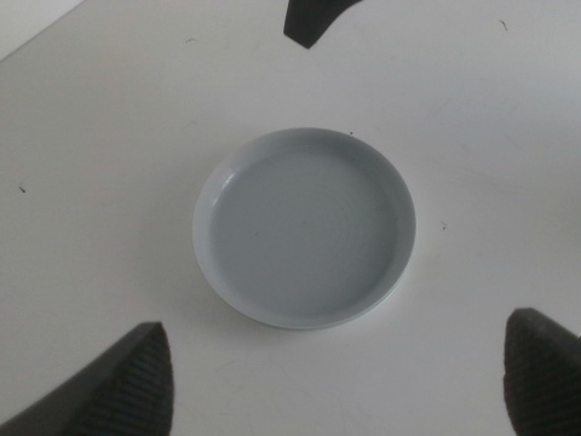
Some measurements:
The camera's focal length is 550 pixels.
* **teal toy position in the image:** no teal toy in view
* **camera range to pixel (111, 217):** 51.7cm
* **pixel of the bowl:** (304, 227)
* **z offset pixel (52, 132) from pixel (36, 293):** 10.3cm
